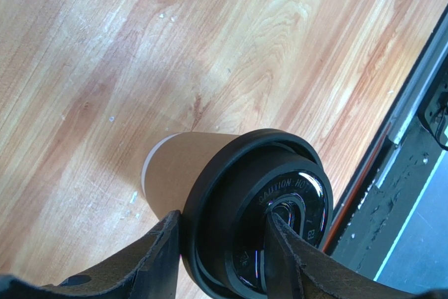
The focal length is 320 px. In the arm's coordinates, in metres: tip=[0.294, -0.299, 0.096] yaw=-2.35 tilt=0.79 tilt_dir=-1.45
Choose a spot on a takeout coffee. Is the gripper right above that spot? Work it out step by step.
Takeout coffee: pixel (181, 167)
Where the gripper would land: (222, 222)
Offset right in the image ≈ -0.009 m
Offset up in the image ≈ 0.022 m
Image right, in the arm's axes = (cos(yaw), sin(yaw)) = (cos(-2.35), sin(-2.35)) = (-0.703, -0.711)
Image up, in the arm's axes = (-sin(yaw), cos(yaw)) = (0.711, -0.703)
Move = offset right × image right + offset up × image up = -0.009 × (-0.703, -0.711) + 0.022 × (0.711, -0.703) = (0.022, -0.009) m
New position = tip + move = (0.294, -0.299) + (0.022, -0.009) = (0.316, -0.308) m
Length of the move = √(0.022² + (-0.009)²) = 0.024 m
Lined up (within 0.02 m)? 0.024 ≥ 0.02, so no
